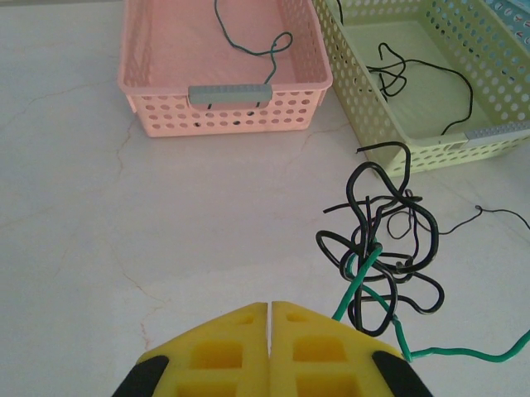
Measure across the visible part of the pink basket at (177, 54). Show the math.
Physical span ~ 20.6 cm
Opposite edges: (120, 68), (329, 68)
Apparent span = 329 - 120 = 209 px
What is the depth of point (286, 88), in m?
0.315
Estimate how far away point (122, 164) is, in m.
0.355
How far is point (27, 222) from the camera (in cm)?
31.6
